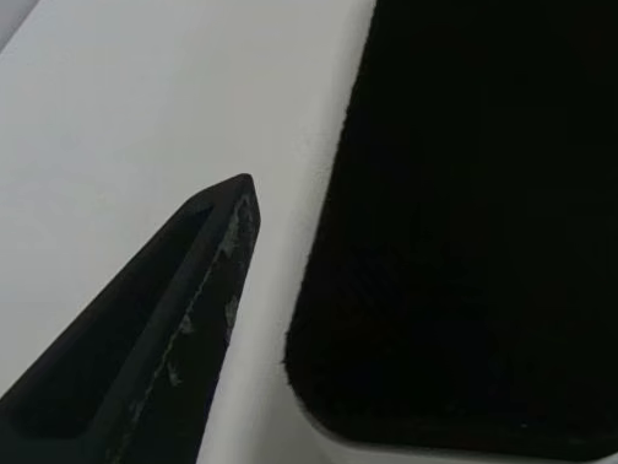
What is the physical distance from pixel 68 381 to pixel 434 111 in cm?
6.8

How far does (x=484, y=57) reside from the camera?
0.425ft

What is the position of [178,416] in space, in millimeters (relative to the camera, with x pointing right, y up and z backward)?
(-14, -21, -94)

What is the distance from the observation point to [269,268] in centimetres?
16.0

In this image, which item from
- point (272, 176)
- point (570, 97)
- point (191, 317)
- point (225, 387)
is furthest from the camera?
point (272, 176)

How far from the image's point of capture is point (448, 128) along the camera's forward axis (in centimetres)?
12.4

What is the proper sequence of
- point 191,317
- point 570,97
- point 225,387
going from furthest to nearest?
point 225,387, point 570,97, point 191,317

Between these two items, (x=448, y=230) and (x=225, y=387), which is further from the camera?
(x=225, y=387)

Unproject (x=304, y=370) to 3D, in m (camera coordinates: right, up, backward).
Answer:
(0.000, -0.019, -0.112)

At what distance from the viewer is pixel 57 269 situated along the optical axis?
173mm

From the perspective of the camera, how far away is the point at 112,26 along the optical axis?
205 mm

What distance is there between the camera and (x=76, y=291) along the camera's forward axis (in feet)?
0.56

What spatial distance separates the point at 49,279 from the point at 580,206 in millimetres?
109

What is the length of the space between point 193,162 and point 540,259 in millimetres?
91

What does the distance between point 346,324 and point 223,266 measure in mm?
19

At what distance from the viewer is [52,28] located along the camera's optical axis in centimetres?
21.0

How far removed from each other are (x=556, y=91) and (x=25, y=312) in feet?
0.37

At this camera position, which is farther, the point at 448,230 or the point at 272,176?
the point at 272,176

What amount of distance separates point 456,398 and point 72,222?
0.10m

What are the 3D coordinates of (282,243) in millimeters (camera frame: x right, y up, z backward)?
(-4, -2, -161)

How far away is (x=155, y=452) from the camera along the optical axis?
0.289ft

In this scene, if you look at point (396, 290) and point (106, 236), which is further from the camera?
point (106, 236)

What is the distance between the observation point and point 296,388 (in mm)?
111
